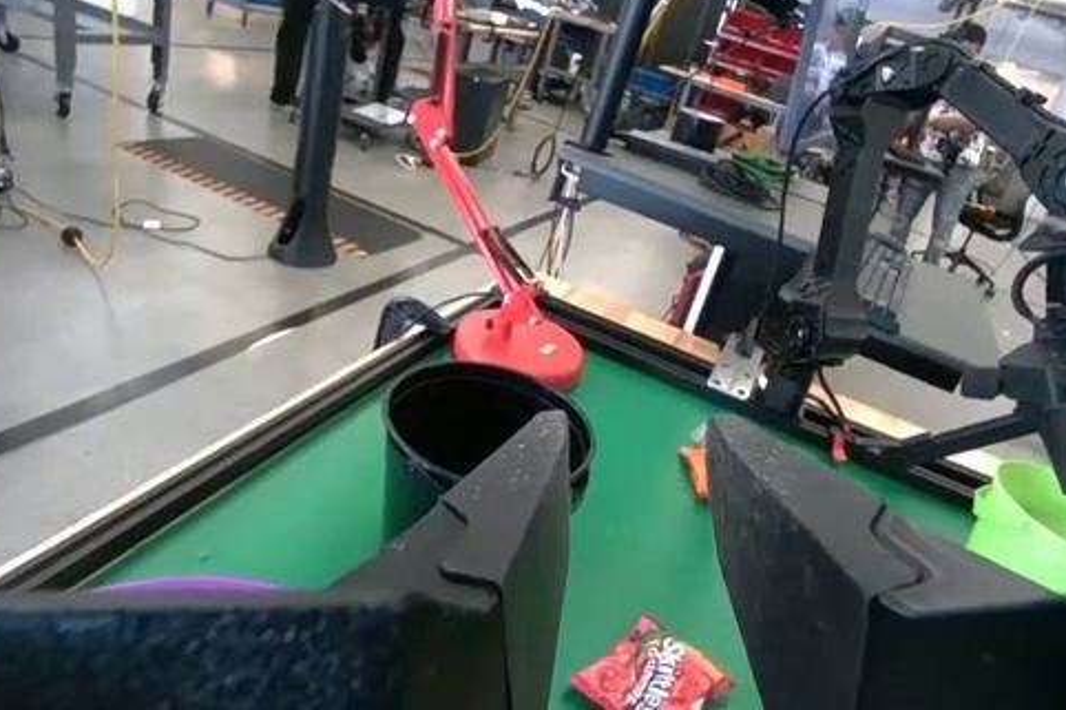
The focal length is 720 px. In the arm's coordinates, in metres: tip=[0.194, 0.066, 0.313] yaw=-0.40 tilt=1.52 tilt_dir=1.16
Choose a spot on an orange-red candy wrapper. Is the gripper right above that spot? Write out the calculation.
Orange-red candy wrapper: pixel (655, 675)
Spot straight below the gripper: below the image
Offset right in the image ≈ 0.123 m
Offset up in the image ≈ 0.236 m
Image right, in the arm's axes = (cos(yaw), sin(yaw)) = (cos(-0.40), sin(-0.40)) = (0.921, -0.389)
Image up, in the arm's axes = (-sin(yaw), cos(yaw)) = (0.389, 0.921)
Move = offset right × image right + offset up × image up = 0.123 × (0.921, -0.389) + 0.236 × (0.389, 0.921) = (0.205, 0.170) m
Target = tip + move = (0.194, 0.066) + (0.205, 0.170) = (0.399, 0.236) m
Distance to move = √(0.205² + 0.170²) = 0.266 m
Lined up (within 0.02 m)? 0.266 ≥ 0.02, so no
